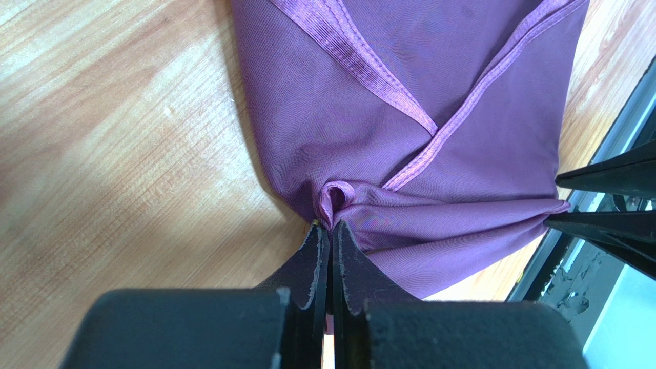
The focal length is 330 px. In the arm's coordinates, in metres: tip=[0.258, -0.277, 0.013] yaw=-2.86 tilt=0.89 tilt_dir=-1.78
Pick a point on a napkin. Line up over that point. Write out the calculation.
Napkin: at (432, 99)
Where the gripper would land: (324, 226)
Gap right in the image ~ 0.065 m
Gap up in the image ~ 0.063 m
Image right, in the arm's axes = (cos(yaw), sin(yaw)) = (cos(-2.86), sin(-2.86)) = (-0.961, -0.278)
Image up, in the arm's axes = (-sin(yaw), cos(yaw)) = (0.278, -0.961)
Move = gap right * image right + gap up * image up = 0.065 * (-0.961, -0.278) + 0.063 * (0.278, -0.961) = (-0.045, -0.079) m
Target = tip + move = (0.258, -0.277) + (-0.045, -0.079) = (0.213, -0.356) m
Distance to move = sqrt((-0.045)**2 + (-0.079)**2) = 0.091 m
Lined up before moving (within 0.02 m)? 0.091 >= 0.02, so no
